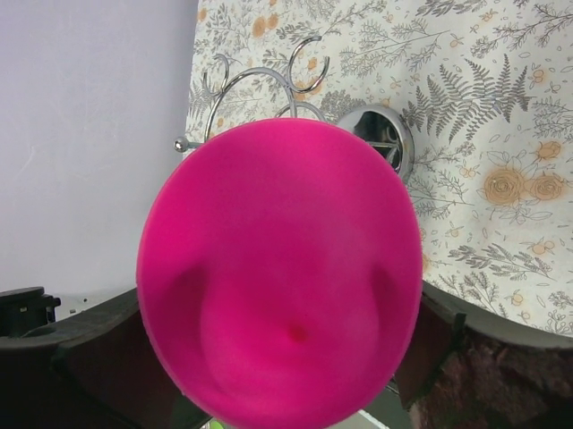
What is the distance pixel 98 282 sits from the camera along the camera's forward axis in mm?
897

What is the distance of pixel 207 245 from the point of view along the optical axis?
0.345 feet

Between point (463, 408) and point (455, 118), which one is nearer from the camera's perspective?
point (463, 408)

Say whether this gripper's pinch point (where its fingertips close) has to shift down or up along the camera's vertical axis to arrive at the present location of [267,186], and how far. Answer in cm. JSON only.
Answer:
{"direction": "up", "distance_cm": 2.8}

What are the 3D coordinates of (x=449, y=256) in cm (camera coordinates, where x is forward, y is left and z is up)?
(44.6, -20.5, -4.9)

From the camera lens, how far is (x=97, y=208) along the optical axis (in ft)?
2.78

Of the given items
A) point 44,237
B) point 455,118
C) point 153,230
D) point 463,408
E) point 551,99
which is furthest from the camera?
point 44,237

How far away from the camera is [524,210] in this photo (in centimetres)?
38.8

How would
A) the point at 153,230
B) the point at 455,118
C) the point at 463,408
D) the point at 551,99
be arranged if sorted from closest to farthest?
the point at 463,408
the point at 153,230
the point at 551,99
the point at 455,118

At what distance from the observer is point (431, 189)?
1.506 feet

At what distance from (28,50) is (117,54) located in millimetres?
170

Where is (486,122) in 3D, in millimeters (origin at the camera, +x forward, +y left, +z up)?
(410, -233, 113)

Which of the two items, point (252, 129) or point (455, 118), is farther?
point (455, 118)

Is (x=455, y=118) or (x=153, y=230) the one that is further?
(x=455, y=118)

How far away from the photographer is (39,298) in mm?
511

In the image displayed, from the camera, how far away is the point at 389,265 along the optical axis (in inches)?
3.68

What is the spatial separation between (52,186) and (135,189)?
0.18 meters

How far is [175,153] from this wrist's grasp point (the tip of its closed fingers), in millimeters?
882

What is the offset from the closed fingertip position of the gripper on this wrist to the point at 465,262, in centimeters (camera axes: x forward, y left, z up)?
(28.4, -21.9, -3.6)

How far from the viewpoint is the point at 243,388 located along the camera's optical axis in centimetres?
9.3

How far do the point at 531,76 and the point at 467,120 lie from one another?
75 mm

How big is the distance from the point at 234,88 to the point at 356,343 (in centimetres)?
73.3

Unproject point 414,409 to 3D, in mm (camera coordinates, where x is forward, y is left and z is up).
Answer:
(98, -35, -54)

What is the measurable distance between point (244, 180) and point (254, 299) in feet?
0.12

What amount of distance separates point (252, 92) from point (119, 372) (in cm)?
69.1

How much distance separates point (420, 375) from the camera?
0.305ft

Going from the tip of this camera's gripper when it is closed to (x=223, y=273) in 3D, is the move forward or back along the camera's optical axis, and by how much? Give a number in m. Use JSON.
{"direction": "back", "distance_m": 0.042}
